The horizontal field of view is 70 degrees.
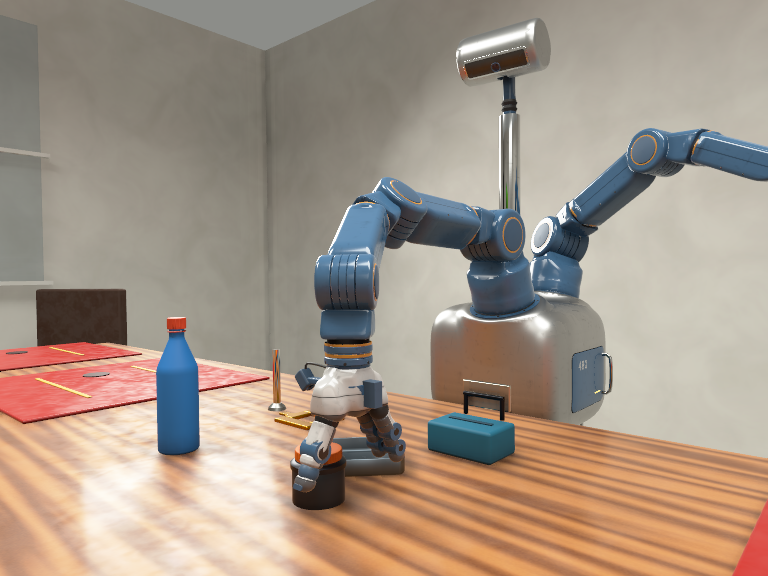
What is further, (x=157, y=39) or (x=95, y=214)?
(x=157, y=39)

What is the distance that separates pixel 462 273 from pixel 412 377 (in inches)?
32.69

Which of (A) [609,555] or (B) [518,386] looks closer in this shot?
(A) [609,555]

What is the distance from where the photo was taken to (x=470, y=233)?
3.591 ft

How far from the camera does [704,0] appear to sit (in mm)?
2608

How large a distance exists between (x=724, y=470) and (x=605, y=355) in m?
0.51

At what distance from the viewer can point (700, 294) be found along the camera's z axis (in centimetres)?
265.1

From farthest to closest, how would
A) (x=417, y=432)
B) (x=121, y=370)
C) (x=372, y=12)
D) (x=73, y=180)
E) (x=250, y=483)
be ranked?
(x=372, y=12) → (x=73, y=180) → (x=121, y=370) → (x=417, y=432) → (x=250, y=483)

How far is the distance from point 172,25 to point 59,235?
1.82m

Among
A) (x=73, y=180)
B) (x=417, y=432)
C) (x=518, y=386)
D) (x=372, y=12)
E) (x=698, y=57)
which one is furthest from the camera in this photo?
(x=372, y=12)

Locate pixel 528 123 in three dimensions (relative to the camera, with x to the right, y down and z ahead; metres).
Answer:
(0.840, -0.956, 3.216)

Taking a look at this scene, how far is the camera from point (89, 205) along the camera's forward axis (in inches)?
148.46

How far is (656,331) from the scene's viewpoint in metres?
2.79

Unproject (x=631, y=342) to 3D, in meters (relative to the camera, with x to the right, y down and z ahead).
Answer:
(1.283, 0.282, 2.866)

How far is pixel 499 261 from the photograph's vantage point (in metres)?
1.18

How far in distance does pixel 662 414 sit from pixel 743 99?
5.031ft

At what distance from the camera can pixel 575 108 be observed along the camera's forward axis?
3.03 meters

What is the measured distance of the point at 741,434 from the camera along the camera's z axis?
100.55 inches

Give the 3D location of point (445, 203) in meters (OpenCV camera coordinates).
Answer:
(0.117, -0.161, 1.053)

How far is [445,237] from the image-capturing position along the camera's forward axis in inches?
41.31

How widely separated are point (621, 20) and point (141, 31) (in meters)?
3.25

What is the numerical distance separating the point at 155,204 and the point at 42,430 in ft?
11.03

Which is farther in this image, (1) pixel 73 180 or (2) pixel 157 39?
(2) pixel 157 39
